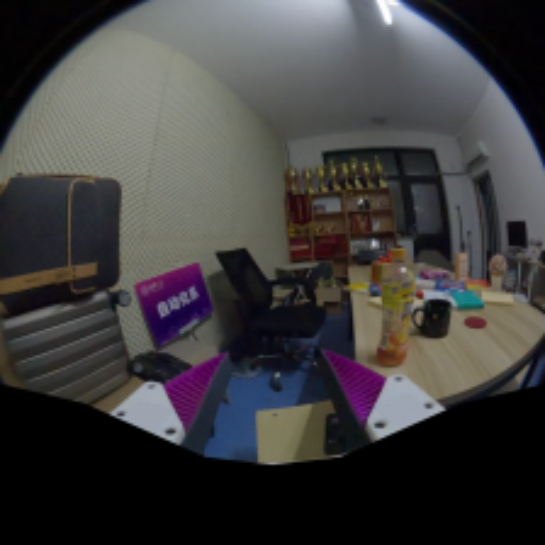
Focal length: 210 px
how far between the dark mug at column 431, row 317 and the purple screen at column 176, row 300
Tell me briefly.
Best guess: 131 cm.

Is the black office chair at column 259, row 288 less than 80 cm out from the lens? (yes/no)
No

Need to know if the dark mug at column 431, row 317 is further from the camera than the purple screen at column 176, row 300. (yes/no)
No

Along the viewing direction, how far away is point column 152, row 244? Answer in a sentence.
I'd estimate 111 cm.

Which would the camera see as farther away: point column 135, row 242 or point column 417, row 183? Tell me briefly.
Farther: point column 417, row 183

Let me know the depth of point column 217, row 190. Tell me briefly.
Roughly 173 cm.

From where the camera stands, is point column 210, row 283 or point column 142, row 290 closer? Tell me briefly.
Going with point column 142, row 290.

